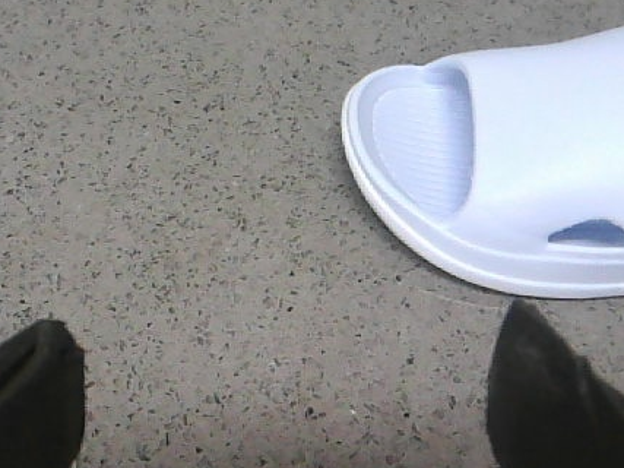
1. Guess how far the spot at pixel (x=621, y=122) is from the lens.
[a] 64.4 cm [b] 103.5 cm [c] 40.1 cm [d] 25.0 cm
[d]
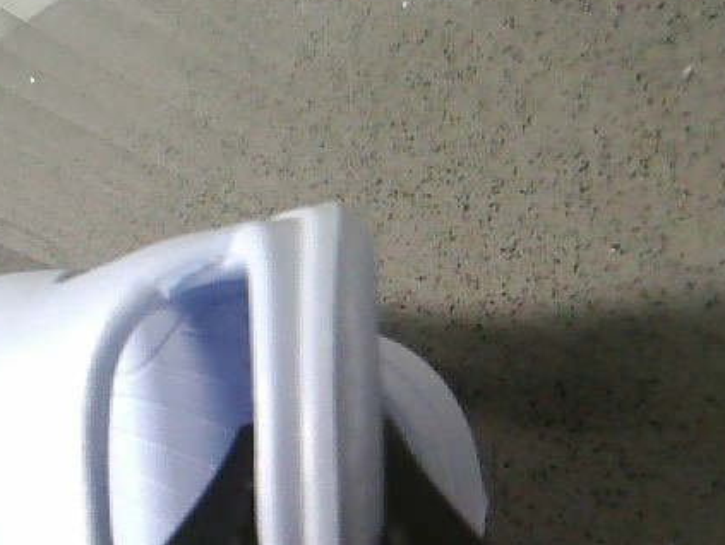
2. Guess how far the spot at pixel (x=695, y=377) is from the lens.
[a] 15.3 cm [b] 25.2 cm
[b]
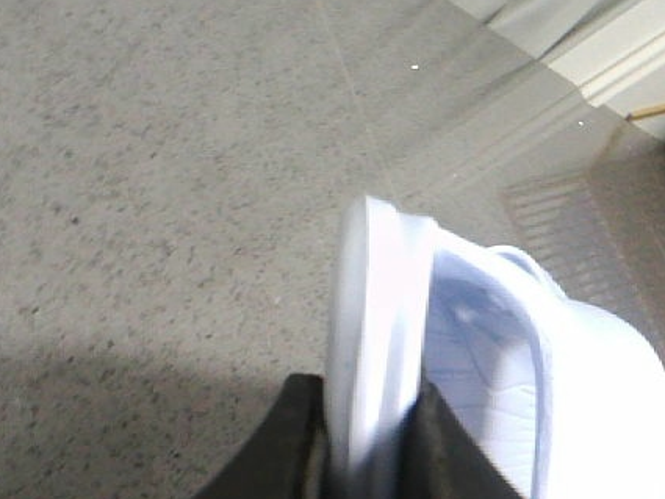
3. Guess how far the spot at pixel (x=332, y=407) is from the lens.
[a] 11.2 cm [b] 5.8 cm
[a]
